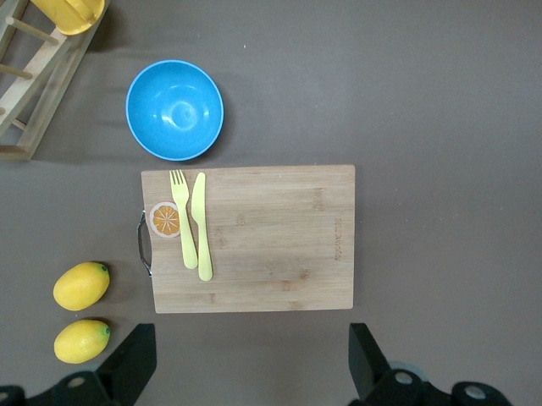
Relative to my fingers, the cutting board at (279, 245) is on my right.
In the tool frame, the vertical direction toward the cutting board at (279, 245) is down.
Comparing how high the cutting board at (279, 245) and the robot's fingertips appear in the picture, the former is higher.
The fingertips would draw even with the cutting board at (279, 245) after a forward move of 35.8 centimeters.
